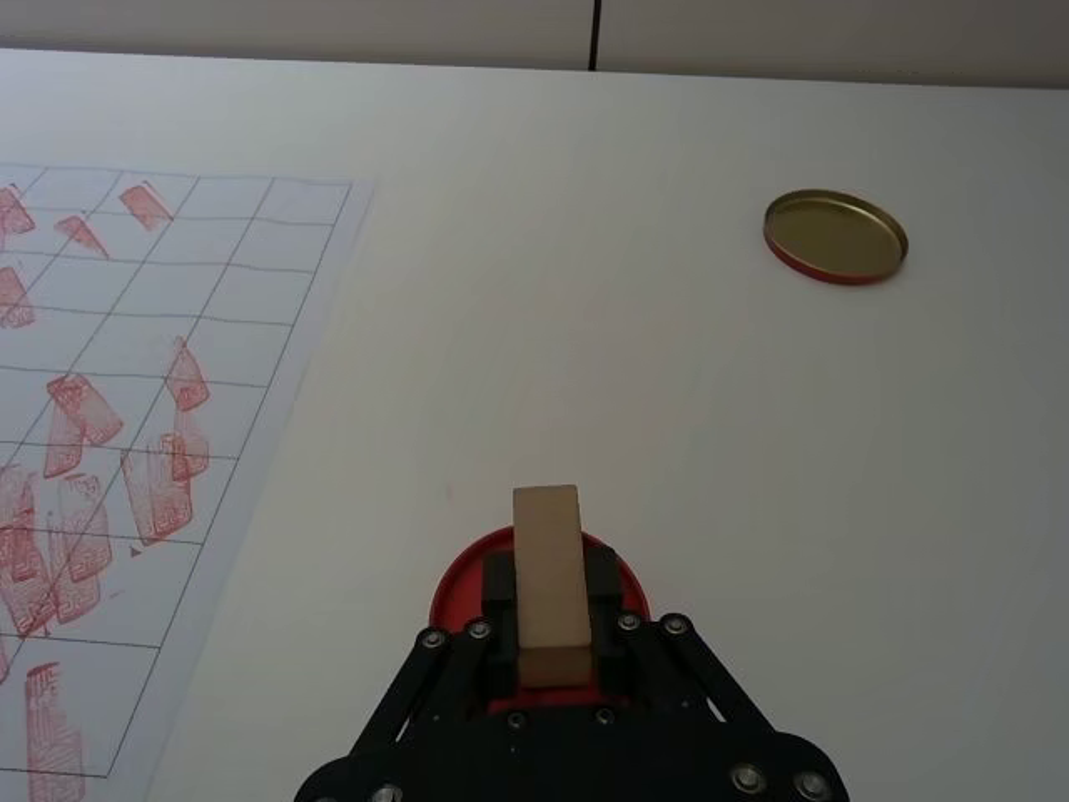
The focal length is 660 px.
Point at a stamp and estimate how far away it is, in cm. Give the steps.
Location: (547, 527)
Edges: (546, 487), (557, 686)
Size in pixels = sqrt((557 - 546)^2 + (686 - 487)^2) = 199 px
Physical size: about 4.8 cm
Depth = focal length * physical size / size in pixels = 660 * 4.8 / 199 = 15.9 cm
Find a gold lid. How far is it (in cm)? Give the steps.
Location: (835, 234)
Edges: (766, 214), (904, 260)
Size in pixels = sqrt((904 - 766)^2 + (260 - 214)^2) = 145 px
Physical size: about 6.5 cm
Depth = focal length * physical size / size in pixels = 660 * 6.5 / 145 = 29.6 cm
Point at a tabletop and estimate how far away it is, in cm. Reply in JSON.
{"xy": [668, 385], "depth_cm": 25.6}
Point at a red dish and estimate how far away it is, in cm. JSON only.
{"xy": [455, 578], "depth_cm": 19.6}
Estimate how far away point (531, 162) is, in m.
0.336
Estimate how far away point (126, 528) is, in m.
0.213
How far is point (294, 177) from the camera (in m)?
0.324
